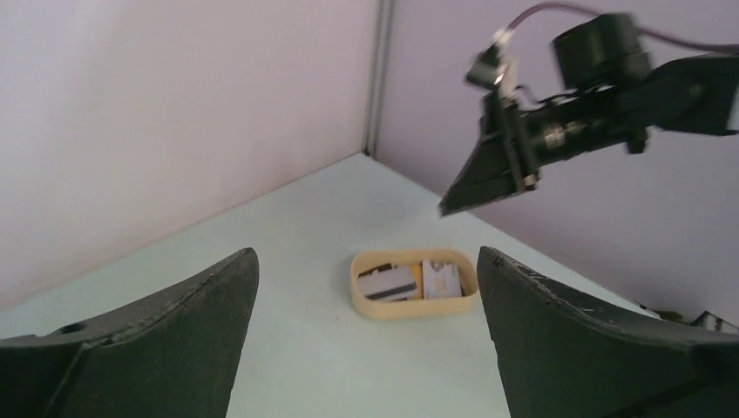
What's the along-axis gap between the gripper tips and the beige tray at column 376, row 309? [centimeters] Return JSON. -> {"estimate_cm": 13.9}
